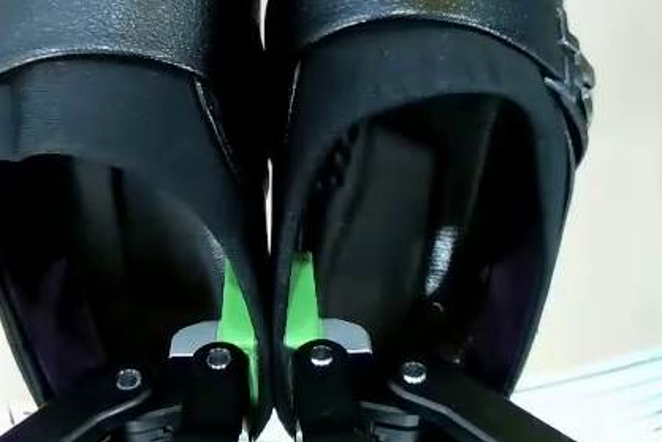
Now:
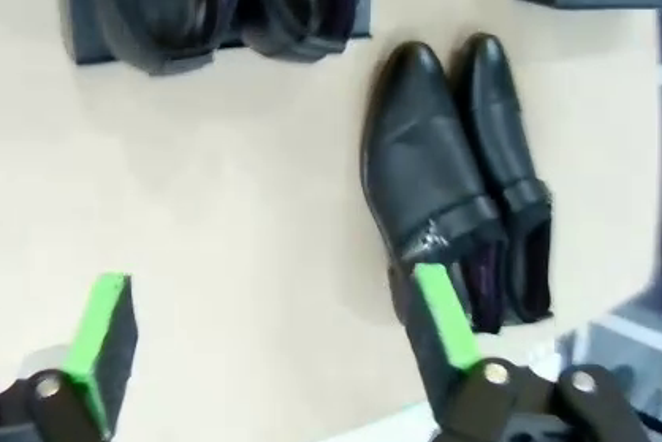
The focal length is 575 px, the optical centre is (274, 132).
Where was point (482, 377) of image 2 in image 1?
on the gripper
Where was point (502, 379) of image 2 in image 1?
on the gripper
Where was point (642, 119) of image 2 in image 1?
out of view
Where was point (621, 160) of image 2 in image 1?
out of view
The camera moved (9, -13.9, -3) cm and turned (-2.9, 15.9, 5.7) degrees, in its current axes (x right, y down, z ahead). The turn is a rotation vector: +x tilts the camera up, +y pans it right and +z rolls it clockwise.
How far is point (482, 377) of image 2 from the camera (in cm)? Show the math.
Match in image 1: it moves with the camera, so can't triangulate
Estimated depth: about 10.4 cm
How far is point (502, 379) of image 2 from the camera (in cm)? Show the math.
Match in image 1: it moves with the camera, so can't triangulate
Estimated depth: about 10.4 cm
